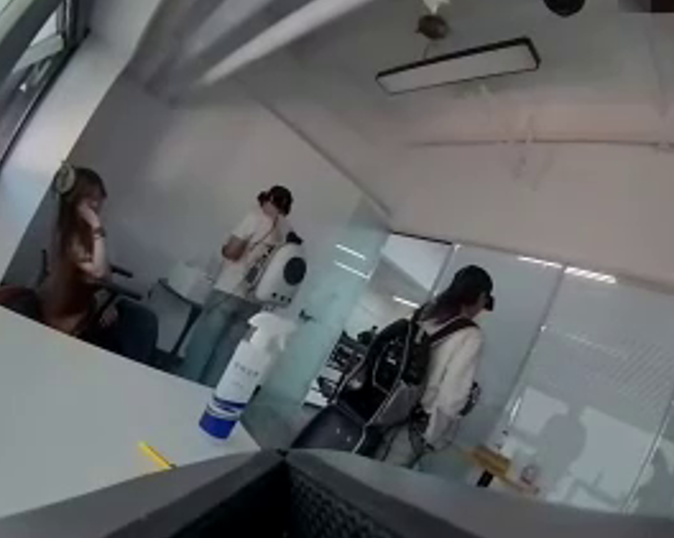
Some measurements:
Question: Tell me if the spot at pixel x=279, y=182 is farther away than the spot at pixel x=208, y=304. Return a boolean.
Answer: True

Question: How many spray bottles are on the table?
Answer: Just one

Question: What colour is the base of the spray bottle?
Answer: Blue

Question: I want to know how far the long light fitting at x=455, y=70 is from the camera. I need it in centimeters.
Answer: 227 cm

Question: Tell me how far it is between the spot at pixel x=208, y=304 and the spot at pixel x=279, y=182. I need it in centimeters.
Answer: 153 cm

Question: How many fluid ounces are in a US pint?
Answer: There are 16 US fluid ounces in a US pint.

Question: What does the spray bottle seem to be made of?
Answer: The spray bottle seems to be made of plastic.

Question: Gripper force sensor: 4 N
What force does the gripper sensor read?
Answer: The gripper force sensor reads 4 N.

